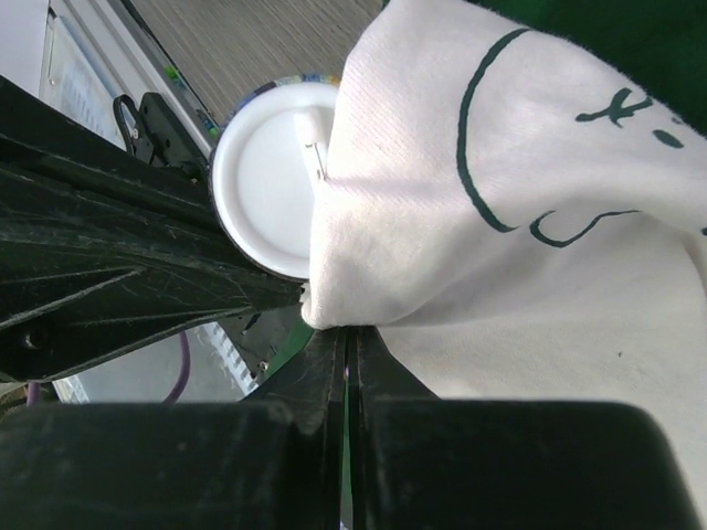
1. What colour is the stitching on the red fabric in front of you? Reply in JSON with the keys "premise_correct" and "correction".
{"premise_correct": false, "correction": "The fabric is white or off-white, not red, and its dark markings look like printed or drawn lines."}
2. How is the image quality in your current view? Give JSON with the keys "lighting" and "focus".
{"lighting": "bright enough to see the scene clearly, though the black parts in the foreground are quite dark", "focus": "the fabric and its markings are fairly sharp, while the black part along the bottom edge is blurry"}
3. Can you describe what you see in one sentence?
My black gripper is at a piece of white fabric with dark line markings, next to a round white object with a pin-like fastening, with a green surface and some equipment in the background.
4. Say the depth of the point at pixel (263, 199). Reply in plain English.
Measured from the camera, the point at pixel (263, 199) is 10.3 cm away.
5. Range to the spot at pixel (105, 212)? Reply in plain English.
The spot at pixel (105, 212) is at a depth of 10.2 cm.
